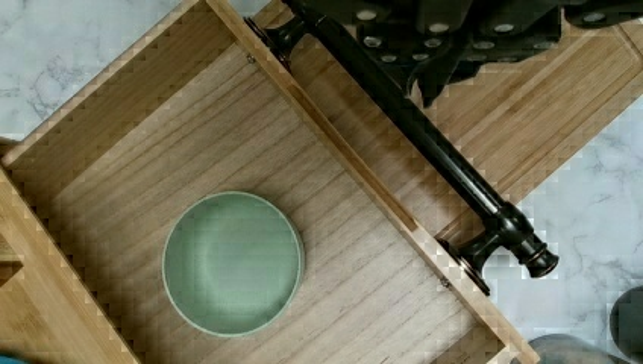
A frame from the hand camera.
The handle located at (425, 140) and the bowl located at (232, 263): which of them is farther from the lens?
bowl

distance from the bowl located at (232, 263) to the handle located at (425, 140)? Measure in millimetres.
200

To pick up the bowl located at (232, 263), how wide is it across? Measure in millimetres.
117

